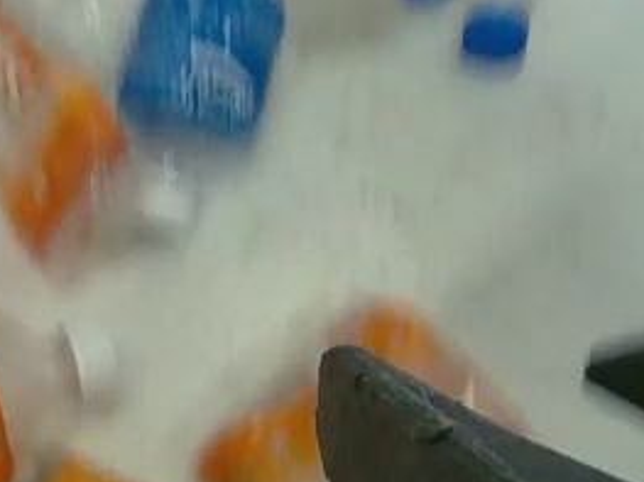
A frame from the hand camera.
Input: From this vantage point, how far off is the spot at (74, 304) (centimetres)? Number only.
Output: 46.0
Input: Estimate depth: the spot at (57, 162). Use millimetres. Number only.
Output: 419
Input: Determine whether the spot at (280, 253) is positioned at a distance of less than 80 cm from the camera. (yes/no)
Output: Yes.
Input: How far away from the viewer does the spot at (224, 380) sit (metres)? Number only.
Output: 0.465
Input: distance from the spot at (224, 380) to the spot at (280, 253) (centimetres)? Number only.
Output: 6.8
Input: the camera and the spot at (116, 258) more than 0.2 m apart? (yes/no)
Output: Yes.
